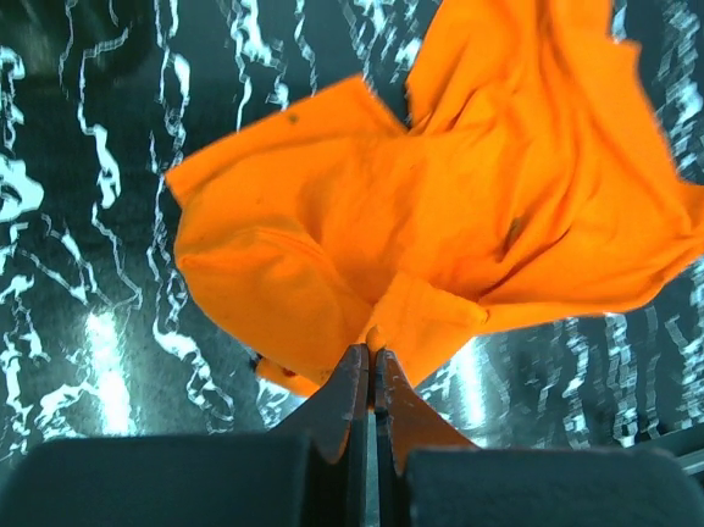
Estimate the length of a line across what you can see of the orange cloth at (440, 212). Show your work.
Physical span ≈ 22.6 cm
Opposite edges: (357, 78), (511, 328)
Span in pixels = √((511 - 357)² + (328 - 78)²) = 294 px
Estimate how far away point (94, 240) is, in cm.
31.6
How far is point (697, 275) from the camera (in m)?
0.510
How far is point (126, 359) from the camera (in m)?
0.325
